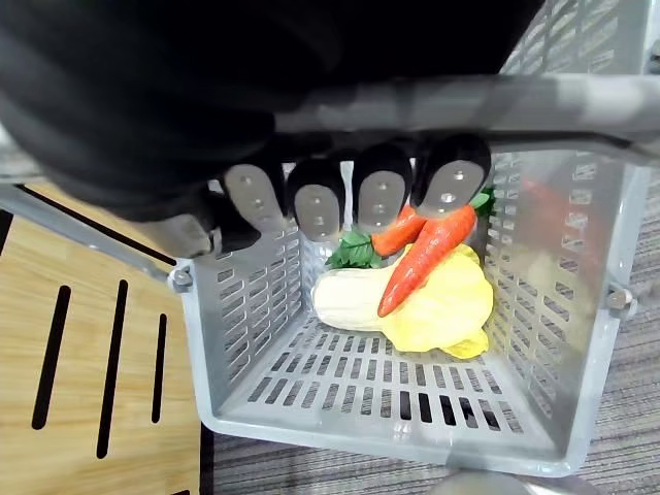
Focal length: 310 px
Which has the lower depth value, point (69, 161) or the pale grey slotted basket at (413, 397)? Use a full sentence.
Weighing point (69, 161) against the pale grey slotted basket at (413, 397) for camera distance, the nearer is point (69, 161).
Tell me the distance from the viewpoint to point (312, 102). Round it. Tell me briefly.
Point (312, 102) appears at a camera distance of 6 cm.
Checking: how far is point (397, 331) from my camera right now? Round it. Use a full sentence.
Seen from the camera, point (397, 331) lies at a depth of 31 cm.
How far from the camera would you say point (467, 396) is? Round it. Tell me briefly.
The depth at point (467, 396) is 24 cm.
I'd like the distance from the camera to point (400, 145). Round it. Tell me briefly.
From the lens, point (400, 145) is about 7 cm away.
